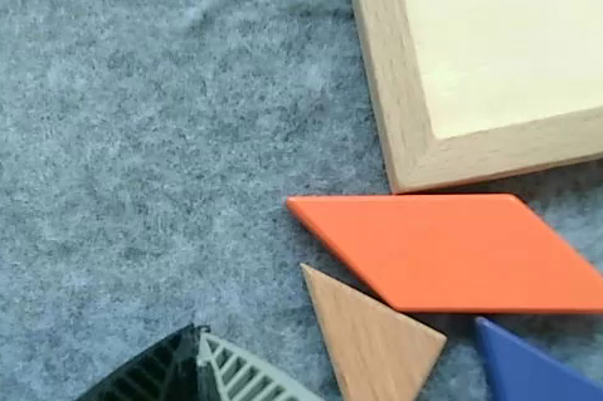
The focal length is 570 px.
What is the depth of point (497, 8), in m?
0.13
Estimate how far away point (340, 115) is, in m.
0.13
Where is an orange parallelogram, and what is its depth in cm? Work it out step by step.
Location: (473, 253)
Opposite edges: (458, 195), (458, 312)
Size in the image = 312 − 195 = 117 px
Real size ≈ 2.5 cm
Depth = focal length × real size / size in the image = 570 × 2.5 / 117 = 12.2 cm
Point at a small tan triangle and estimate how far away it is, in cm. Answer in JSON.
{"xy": [384, 353], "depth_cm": 12.0}
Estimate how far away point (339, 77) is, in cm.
13.4
